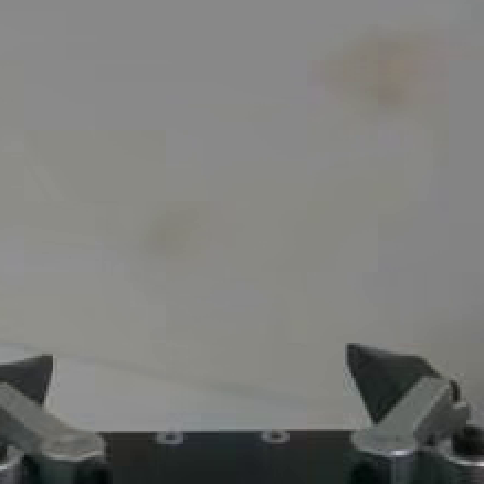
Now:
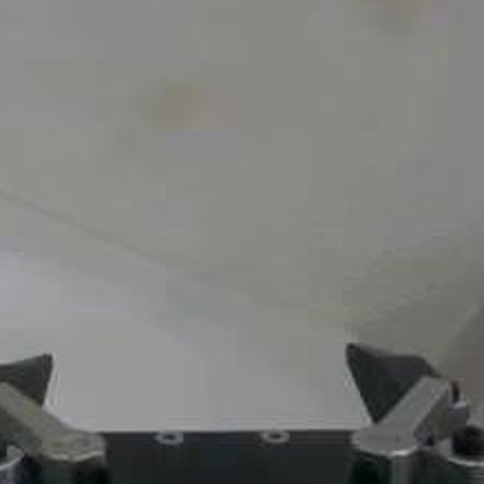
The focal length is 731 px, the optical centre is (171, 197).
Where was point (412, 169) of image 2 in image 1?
[440, 245]
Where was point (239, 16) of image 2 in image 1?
[228, 126]
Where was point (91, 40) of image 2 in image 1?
[85, 179]
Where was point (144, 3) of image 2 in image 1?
[131, 132]
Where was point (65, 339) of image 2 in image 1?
out of view
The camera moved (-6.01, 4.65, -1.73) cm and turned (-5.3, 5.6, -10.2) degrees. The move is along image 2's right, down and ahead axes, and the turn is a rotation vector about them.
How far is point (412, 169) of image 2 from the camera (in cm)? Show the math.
Match in image 1: (440, 245)
Lens distortion: small
Corrected for the turn = (440, 245) rotated by (5.3, -5.6, 10.2) degrees = (354, 216)
Disparity in x = 354 - 412 = -58 px
Pixels from centre = 354 - 171 = 183 px
Depth = (focal length * move right - pixels from centre * move ahead) / disparity = (731 * (-6.01) - 183 * (-1.73)) / (-58) = (-4393.31 - (-316.59)) / (-58) = -4076.72 / (-58) = 70.3 cm
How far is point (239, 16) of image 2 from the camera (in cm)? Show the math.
Match in image 1: (228, 126)
Lens distortion: small
Corrected for the turn = (228, 126) rotated by (5.3, -5.6, 10.2) degrees = (175, 63)
Disparity in x = 175 - 239 = -64 px
Pixels from centre = 175 - 171 = 4 px
Depth = (focal length * move right - pixels from centre * move ahead) / disparity = (731 * (-6.01) - 4 * (-1.73)) / (-64) = (-4393.31 - (-6.92)) / (-64) = -4386.39 / (-64) = 68.5 cm
